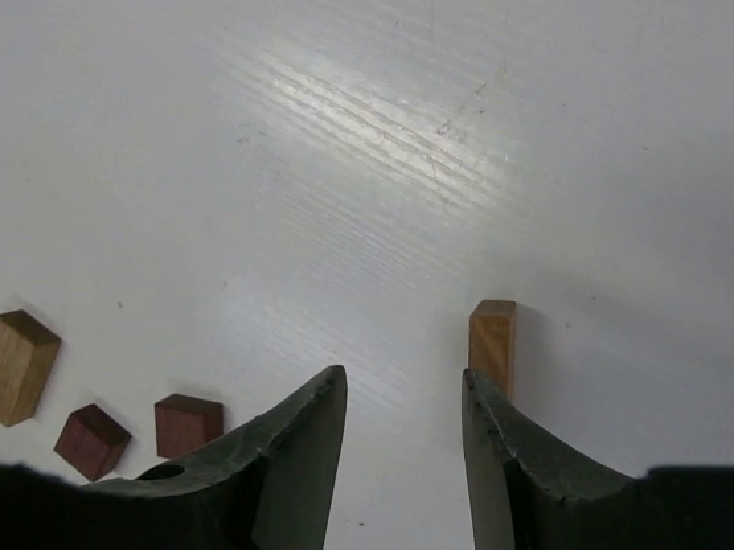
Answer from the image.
Is more or less of the tan wood block at (23, 347) found on the photo's right half than on its left half? -> less
If the tan wood block at (23, 347) were slid straight up to the top edge of the photo, would it still be in the left half? -> yes
Which side of the image centre is crowded by the dark red block at (94, 442), right or left? -> left
